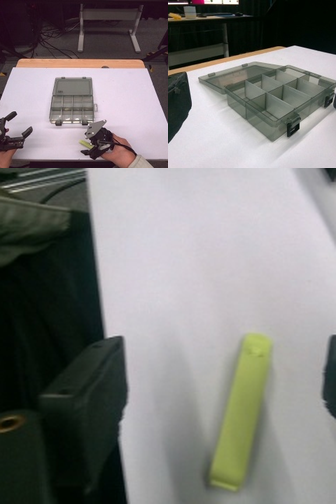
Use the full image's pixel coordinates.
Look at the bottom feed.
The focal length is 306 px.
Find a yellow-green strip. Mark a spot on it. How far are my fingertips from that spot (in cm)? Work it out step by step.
Where the fingertips would meet: pixel (222, 353), depth ~ 11.2 cm
Yellow-green strip: pixel (243, 411), depth ~ 12.9 cm
Ahead = object depth - fingertip depth = 12.9 - 11.2 = 1.7 cm
Right of the fingertips ~ 1.0 cm
Down from the fingertips ~ 2.5 cm
Total distance = sqrt(ahead**2 + right**2 + down**2) = sqrt(1.7**2 + 1.0**2 + 2.5**2) = 3.2 cm
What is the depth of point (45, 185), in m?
1.07
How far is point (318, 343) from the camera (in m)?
0.14
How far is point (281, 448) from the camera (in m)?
0.13
